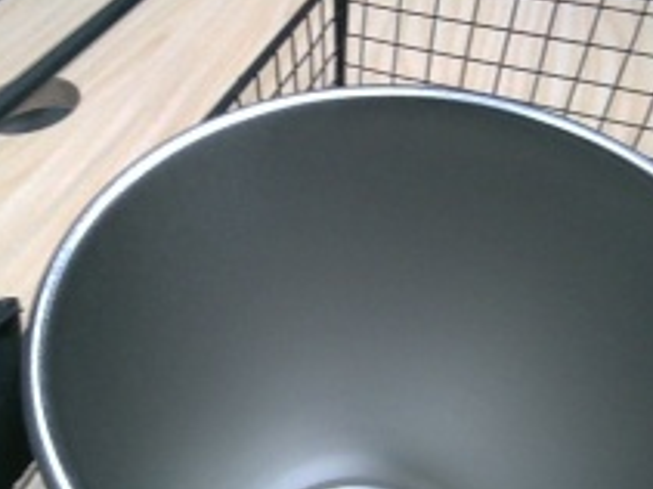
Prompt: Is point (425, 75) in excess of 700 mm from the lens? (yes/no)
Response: No

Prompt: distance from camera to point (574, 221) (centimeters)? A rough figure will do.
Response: 10 cm

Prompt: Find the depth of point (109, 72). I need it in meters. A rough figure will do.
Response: 0.34 m

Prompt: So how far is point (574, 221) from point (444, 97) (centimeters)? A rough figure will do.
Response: 3 cm

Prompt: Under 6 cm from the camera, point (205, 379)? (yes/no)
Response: No

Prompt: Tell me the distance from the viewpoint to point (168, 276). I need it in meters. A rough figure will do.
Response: 0.10 m

